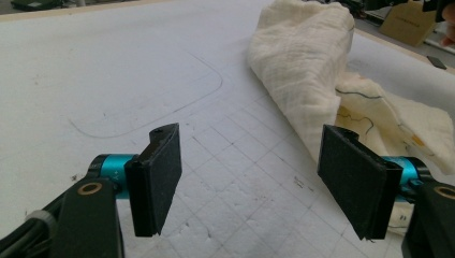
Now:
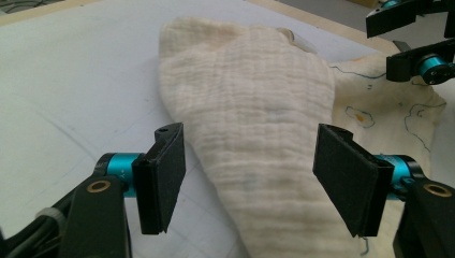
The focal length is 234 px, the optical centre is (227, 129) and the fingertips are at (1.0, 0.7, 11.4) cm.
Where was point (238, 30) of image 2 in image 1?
[317, 9]
